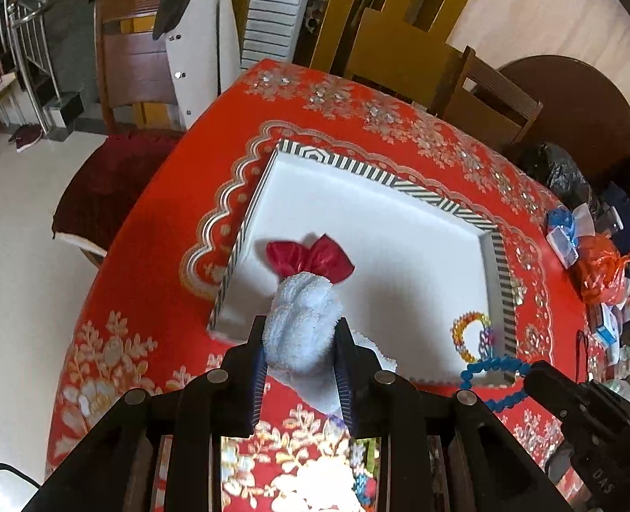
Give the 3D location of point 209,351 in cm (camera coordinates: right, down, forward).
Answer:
(-8.8, 8.1, 21.1)

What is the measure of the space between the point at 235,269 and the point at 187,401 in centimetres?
19.2

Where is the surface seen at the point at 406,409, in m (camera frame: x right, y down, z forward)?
(0.024, 0.040, 0.061)

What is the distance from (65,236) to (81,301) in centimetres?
45.7

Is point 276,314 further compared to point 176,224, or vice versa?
point 176,224

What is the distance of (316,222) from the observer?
0.296 metres

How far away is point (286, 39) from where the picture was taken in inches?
30.94

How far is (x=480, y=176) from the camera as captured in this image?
46.5 centimetres

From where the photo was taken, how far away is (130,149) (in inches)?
25.95

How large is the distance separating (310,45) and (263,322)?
118.5cm

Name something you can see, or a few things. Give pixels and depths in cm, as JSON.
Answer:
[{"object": "fluffy white scrunchie", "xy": [302, 317], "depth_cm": 10.3}, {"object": "striped white tray", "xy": [373, 178], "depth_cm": 32.4}]

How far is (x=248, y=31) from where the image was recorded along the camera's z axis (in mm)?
756

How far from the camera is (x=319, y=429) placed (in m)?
0.203

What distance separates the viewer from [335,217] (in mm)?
306

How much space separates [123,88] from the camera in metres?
0.580

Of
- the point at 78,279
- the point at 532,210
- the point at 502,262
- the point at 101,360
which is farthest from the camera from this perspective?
the point at 78,279

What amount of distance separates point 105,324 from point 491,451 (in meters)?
0.277

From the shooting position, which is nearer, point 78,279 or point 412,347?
point 412,347
